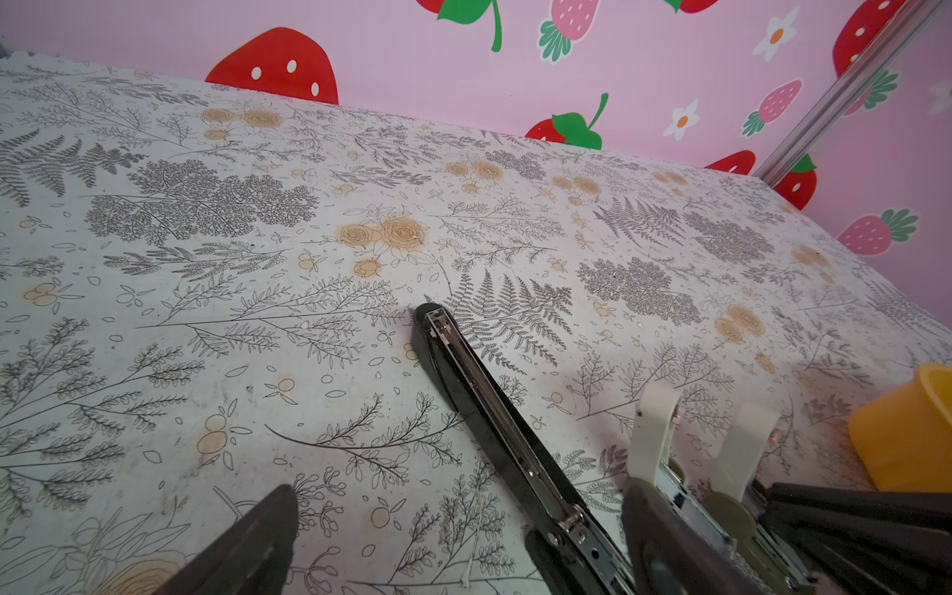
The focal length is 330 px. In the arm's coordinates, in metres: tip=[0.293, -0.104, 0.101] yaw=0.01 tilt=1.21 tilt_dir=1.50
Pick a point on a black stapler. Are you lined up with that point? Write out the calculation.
Black stapler: pixel (494, 412)
Spot straight below the gripper: (418, 560)
Error right in the image ≈ 0.035 m
Error up in the image ≈ 0.062 m
Image right, in the arm's axes = (cos(yaw), sin(yaw)) = (cos(0.01), sin(0.01)) = (1.000, 0.010)
Image up, in the arm's axes = (-sin(yaw), cos(yaw)) = (-0.010, 1.000)
Move = error right * image right + error up * image up = 0.035 * (1.000, 0.010) + 0.062 * (-0.010, 1.000) = (0.034, 0.062) m
Target = tip + move = (0.293, -0.104) + (0.034, 0.062) = (0.327, -0.042) m
Distance to move = sqrt(0.034^2 + 0.062^2) = 0.071 m
Lined up (within 0.02 m)? 0.071 >= 0.02, so no
